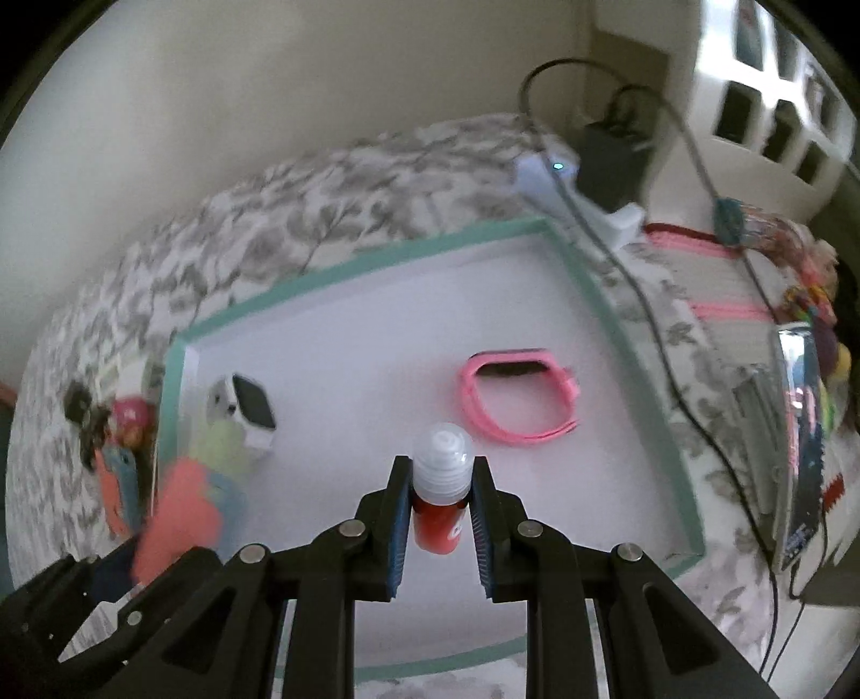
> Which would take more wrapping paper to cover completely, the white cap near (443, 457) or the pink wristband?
the pink wristband
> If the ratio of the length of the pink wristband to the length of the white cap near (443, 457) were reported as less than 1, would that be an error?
yes
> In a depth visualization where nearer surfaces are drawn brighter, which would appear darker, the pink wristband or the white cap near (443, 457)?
the pink wristband
